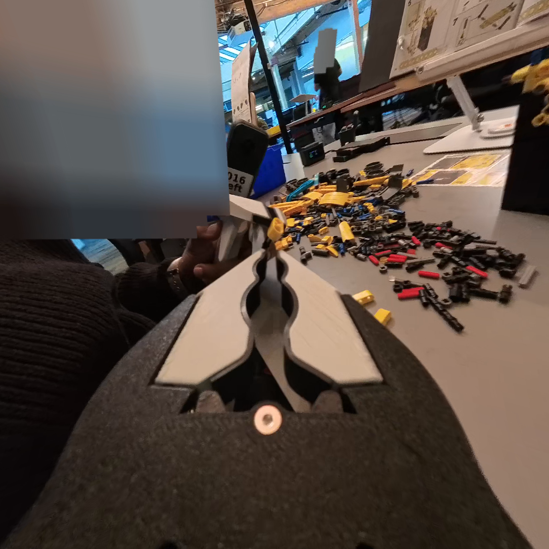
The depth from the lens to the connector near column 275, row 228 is 14.7 centimetres.
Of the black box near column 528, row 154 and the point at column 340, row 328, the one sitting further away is the black box near column 528, row 154.
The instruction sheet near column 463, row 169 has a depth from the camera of 35.7 centimetres.
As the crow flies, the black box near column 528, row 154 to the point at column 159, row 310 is 42.5 centimetres.
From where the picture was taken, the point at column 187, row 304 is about 9.1 centimetres away.
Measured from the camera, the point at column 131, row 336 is 21.1 centimetres away.
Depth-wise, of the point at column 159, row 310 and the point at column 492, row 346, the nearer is the point at column 492, row 346.
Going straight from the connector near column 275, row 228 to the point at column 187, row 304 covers 7.8 centimetres.
